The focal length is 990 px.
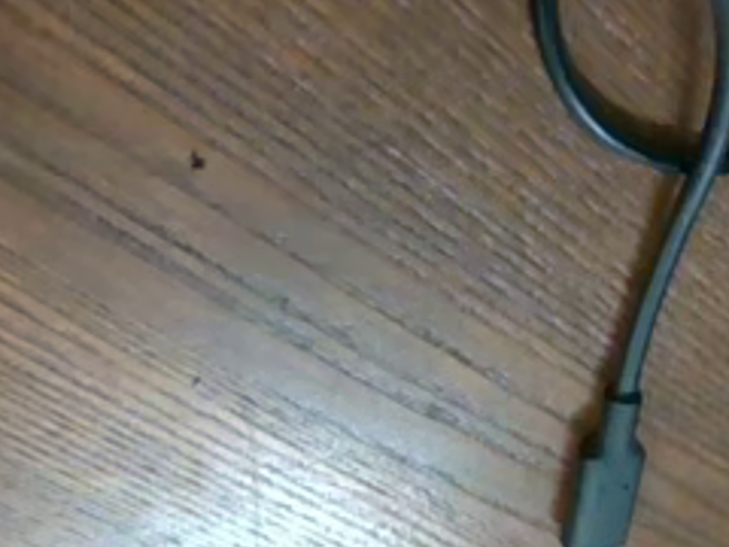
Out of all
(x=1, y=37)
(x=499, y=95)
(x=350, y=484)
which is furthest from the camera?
(x=350, y=484)

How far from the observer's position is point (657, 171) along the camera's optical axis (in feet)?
0.524

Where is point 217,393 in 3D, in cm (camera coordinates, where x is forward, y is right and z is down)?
(15.6, -2.4, 1.9)

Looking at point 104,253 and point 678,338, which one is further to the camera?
point 678,338

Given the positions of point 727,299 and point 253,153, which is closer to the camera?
point 253,153

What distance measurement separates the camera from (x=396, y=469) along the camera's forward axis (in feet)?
0.568

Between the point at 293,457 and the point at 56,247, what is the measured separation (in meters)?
0.055

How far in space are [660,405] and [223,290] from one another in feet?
0.281

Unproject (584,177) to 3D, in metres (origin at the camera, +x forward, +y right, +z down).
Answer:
(0.156, 0.033, -0.014)

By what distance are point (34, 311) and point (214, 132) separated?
0.037 meters

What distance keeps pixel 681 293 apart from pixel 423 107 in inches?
2.37

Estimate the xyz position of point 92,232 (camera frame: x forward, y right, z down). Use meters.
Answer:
(0.137, -0.038, -0.006)

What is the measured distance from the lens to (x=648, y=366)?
178 mm

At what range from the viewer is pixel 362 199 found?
14.7cm

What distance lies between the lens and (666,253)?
0.165m

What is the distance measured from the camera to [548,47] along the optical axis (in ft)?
0.468

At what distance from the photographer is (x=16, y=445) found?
0.149 meters

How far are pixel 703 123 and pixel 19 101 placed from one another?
0.101m

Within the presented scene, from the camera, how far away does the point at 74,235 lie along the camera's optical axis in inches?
5.37

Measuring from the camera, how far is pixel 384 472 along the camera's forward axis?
0.567ft

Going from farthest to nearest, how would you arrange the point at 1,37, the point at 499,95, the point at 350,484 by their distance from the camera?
the point at 350,484 > the point at 499,95 > the point at 1,37

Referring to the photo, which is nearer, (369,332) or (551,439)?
(369,332)
